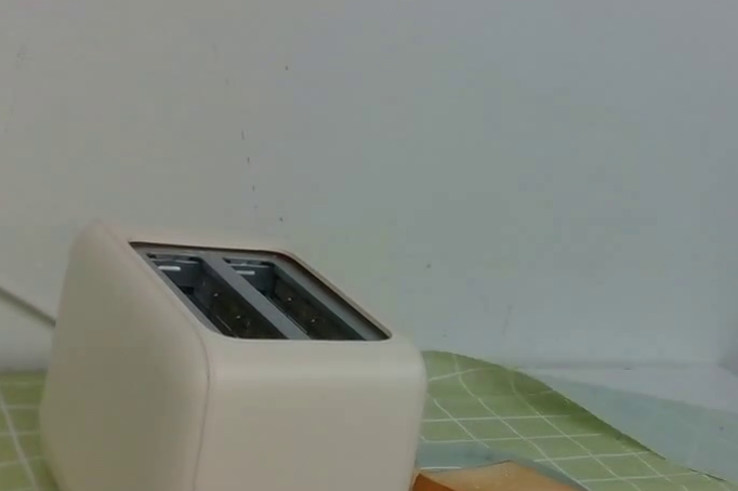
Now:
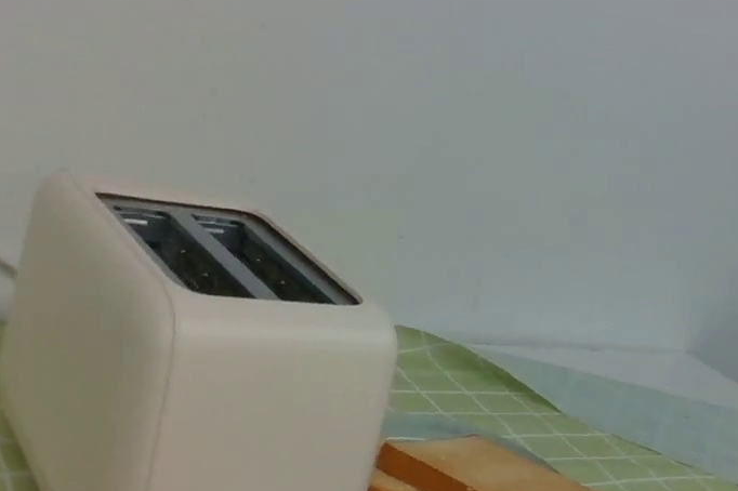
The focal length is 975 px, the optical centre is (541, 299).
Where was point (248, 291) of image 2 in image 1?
[280, 332]
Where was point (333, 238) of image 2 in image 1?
[360, 271]
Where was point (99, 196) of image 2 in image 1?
[132, 245]
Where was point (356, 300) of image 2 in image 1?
[385, 334]
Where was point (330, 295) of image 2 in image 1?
[360, 331]
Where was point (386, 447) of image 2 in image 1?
[420, 478]
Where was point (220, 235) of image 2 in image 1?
[251, 276]
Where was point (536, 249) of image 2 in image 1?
[561, 270]
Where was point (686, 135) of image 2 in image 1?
[705, 149]
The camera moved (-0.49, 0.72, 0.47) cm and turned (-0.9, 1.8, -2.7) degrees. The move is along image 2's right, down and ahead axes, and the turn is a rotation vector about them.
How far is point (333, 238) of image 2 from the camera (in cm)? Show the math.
Same point in image 1: (360, 271)
Lens distortion: small
With the camera's turn undone = (360, 271) rotated by (0.9, -1.8, 2.7) degrees = (330, 246)
Parallax in y = 246 − 238 = 8 px, too small to triangulate
Depth by eye ≈ 86.8 cm
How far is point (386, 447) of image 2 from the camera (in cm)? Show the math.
Same point in image 1: (420, 478)
Lens distortion: small
With the camera's turn undone = (420, 478) rotated by (0.9, -1.8, 2.7) degrees = (381, 456)
Parallax in y = 456 − 447 = 9 px, too small to triangulate
Depth by eye ≈ 61.1 cm
